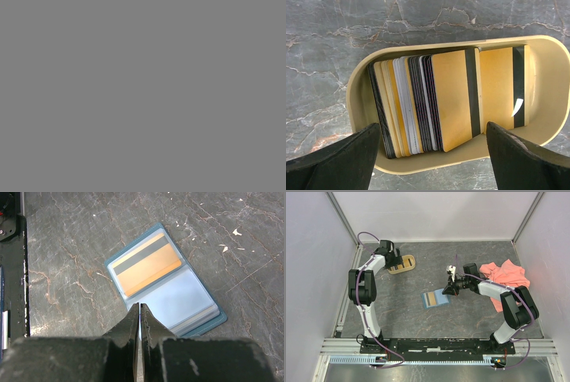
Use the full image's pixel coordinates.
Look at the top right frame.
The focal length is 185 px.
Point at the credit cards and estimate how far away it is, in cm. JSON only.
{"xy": [421, 102], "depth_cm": 15.7}
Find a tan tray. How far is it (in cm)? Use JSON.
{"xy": [564, 85], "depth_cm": 16.7}
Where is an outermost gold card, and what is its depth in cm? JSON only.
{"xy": [453, 100], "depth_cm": 16.1}
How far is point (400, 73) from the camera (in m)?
0.15
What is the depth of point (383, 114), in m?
0.16
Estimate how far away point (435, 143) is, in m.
0.17
